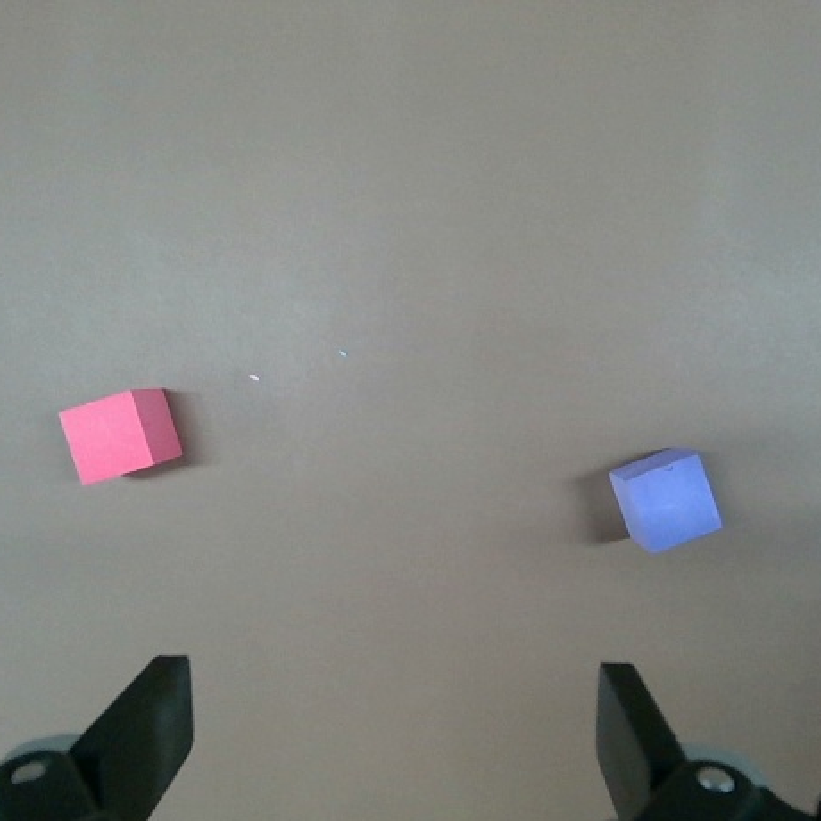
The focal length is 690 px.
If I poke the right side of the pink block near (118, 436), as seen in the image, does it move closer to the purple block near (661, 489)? No.
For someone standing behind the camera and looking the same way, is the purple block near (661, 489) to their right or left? Right.
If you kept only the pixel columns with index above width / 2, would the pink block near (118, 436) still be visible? No.
